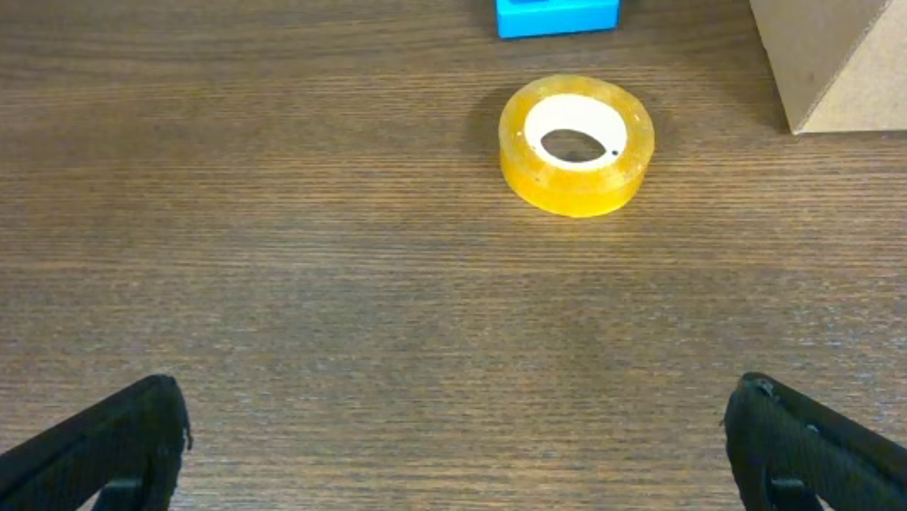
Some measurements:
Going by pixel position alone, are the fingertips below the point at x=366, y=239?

Yes.

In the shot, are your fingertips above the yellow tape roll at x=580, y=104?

No.

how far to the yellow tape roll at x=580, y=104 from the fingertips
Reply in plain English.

The yellow tape roll at x=580, y=104 sits 14.5cm from the gripper's fingertips.

